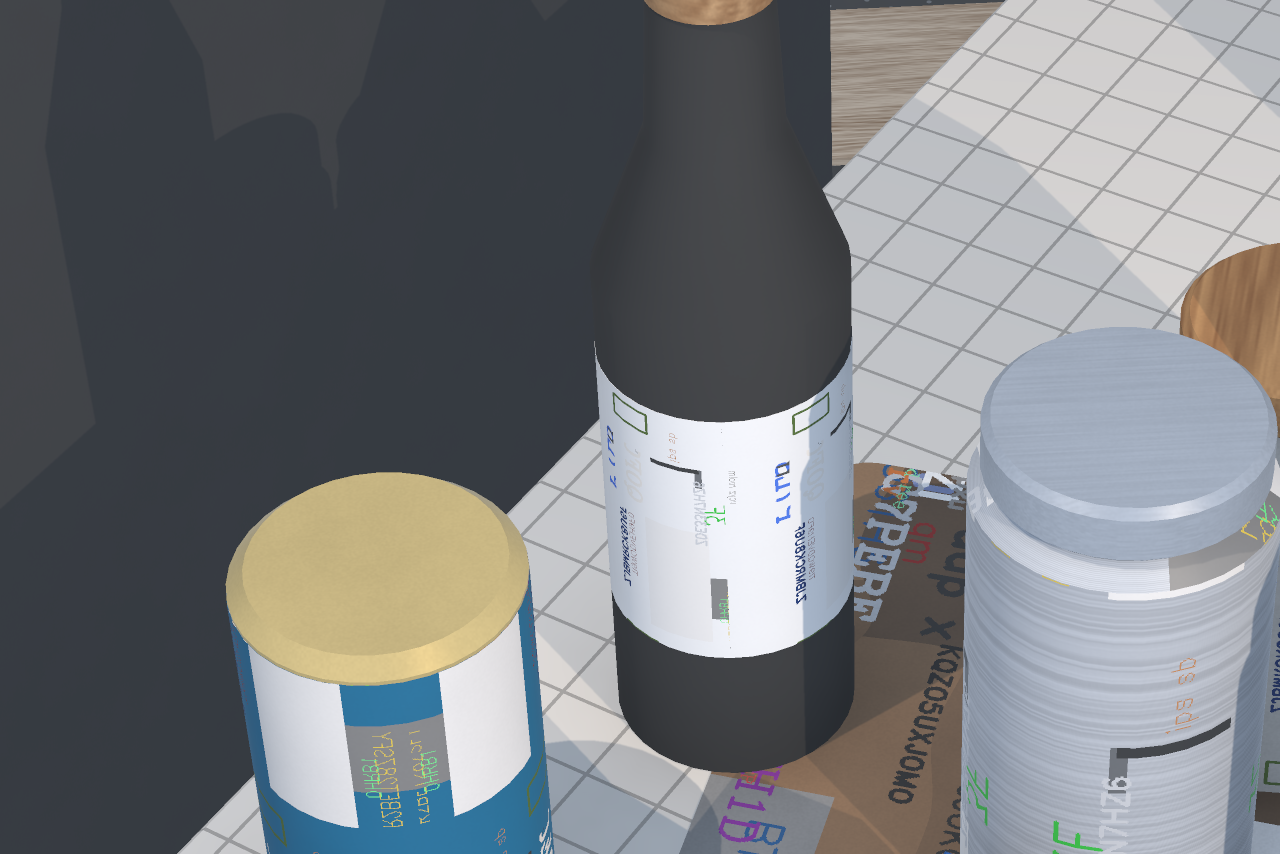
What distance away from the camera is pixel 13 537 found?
1.211 meters

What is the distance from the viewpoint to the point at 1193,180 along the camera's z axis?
3.587ft

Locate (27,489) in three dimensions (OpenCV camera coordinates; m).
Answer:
(-0.199, 0.020, 1.209)

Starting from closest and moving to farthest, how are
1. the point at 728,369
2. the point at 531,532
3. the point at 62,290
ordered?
the point at 728,369 → the point at 531,532 → the point at 62,290

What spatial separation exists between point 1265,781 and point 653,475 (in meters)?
0.169

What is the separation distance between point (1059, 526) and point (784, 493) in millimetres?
102

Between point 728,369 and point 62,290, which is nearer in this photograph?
point 728,369

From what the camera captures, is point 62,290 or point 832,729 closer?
point 832,729

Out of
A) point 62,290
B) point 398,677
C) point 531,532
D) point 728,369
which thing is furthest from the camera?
point 62,290

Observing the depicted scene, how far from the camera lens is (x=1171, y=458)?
0.781 metres

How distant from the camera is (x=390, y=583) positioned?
800 millimetres

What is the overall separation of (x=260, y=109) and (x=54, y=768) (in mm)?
238

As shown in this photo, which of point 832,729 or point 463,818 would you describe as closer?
point 463,818

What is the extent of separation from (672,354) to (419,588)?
0.273 feet

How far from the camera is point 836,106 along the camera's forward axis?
245.4cm

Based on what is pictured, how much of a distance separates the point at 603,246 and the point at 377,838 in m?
0.143

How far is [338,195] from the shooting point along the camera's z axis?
1311 millimetres

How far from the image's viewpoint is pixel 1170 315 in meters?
1.047

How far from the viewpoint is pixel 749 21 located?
79.5 centimetres

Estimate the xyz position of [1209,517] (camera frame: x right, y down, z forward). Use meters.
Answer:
(0.118, 0.019, 0.774)

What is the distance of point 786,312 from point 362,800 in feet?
0.471

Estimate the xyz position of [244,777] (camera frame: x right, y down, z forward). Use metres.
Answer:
(-0.148, 0.131, 1.392)

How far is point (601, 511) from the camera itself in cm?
99.6
